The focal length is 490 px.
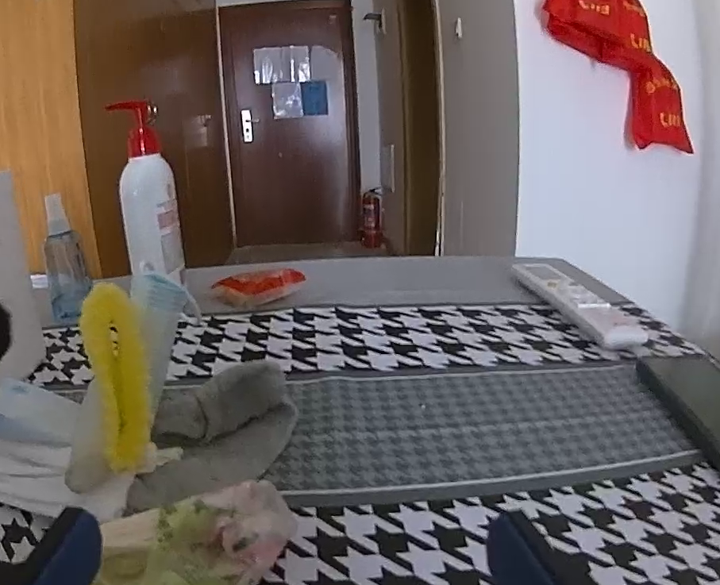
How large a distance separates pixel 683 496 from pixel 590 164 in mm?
1328

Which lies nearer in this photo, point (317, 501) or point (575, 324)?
point (317, 501)

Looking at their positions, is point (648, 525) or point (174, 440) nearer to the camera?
point (648, 525)

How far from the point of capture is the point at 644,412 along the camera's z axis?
0.26m

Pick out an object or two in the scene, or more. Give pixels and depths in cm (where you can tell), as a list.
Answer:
- small spray bottle [65,267]: 40.8 cm
- yellow foam net [114,384]
- green plastic tissue pack [190,570]: 13.0 cm
- grey cloth [220,422]: 22.4 cm

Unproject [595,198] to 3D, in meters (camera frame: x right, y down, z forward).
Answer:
(0.716, -0.307, 1.339)

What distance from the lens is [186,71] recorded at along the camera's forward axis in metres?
2.50

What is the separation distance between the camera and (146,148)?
37.7 cm

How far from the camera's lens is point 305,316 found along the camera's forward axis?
40.6cm

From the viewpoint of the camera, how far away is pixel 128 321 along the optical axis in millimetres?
154

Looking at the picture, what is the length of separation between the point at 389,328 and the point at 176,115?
235.6 centimetres

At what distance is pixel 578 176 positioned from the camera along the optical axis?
51.85 inches

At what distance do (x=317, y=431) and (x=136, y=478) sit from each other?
10.3cm

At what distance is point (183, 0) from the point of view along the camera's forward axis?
7.721 ft

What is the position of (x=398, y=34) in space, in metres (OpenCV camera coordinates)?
(0.276, -1.554, 2.625)

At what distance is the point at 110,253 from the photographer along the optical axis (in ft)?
4.81

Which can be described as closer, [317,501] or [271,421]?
[317,501]

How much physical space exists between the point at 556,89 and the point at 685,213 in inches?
24.51
